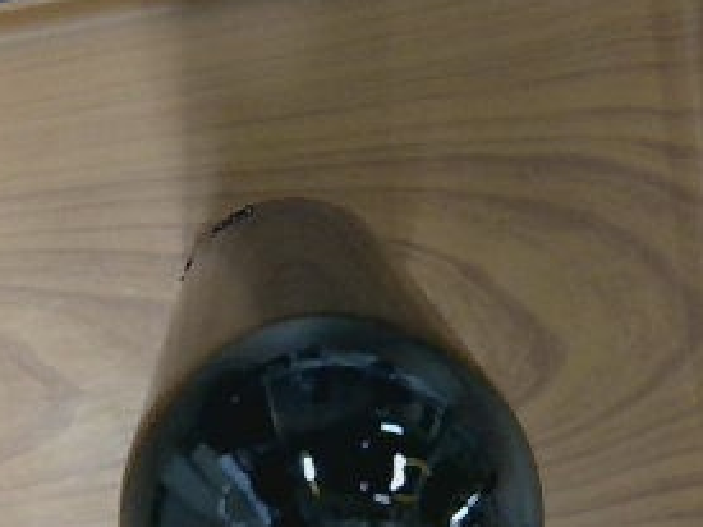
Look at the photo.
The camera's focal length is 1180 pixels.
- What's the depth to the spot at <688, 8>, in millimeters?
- About 348 millimeters
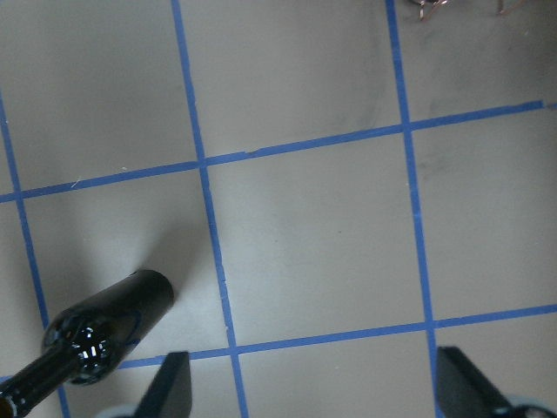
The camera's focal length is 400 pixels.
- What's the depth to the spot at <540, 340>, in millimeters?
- About 481 millimeters
